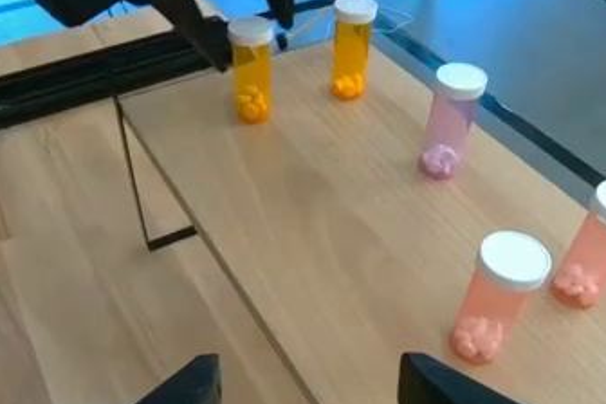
How wide is the pink-purple bottle where the fingers would close on it, in inches? -> about 0.9 inches
What's the physical length of the pink-purple bottle, in inches? -> about 2.5 inches
